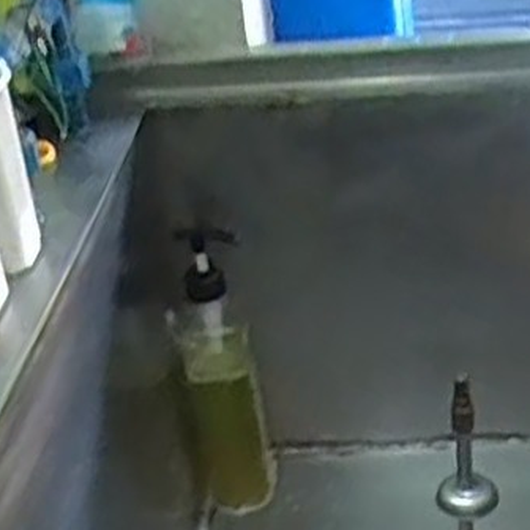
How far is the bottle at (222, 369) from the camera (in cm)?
100.9
